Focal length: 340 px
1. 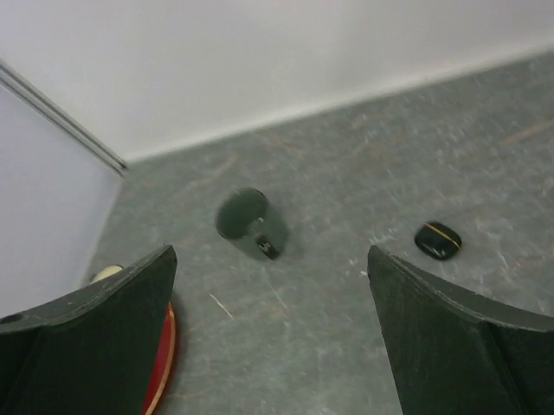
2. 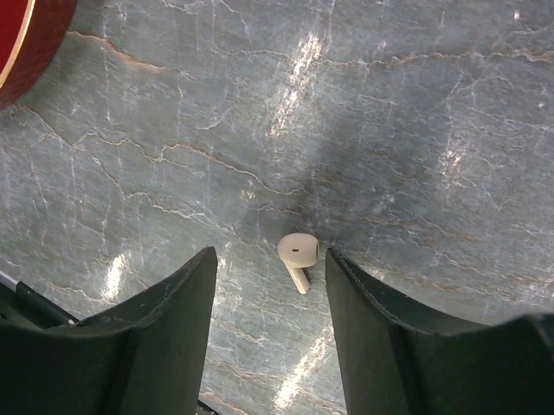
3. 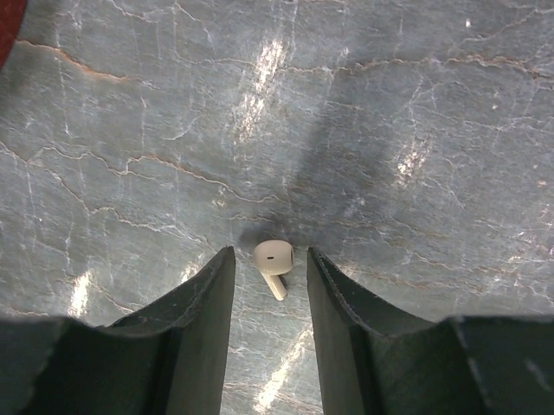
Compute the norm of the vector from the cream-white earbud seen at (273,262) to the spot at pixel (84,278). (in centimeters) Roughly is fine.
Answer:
Looks like 12 centimetres.
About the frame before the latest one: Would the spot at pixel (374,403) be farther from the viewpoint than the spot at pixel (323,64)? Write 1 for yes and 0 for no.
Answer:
0
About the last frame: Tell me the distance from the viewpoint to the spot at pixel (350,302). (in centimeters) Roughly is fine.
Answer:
I'd estimate 9 centimetres.
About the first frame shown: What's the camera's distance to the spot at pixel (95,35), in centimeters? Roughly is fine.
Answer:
It's roughly 63 centimetres from the lens.
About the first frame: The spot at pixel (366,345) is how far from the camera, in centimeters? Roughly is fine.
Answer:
I'd estimate 42 centimetres.
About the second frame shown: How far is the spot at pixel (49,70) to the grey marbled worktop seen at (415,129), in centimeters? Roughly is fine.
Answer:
Close to 17 centimetres.
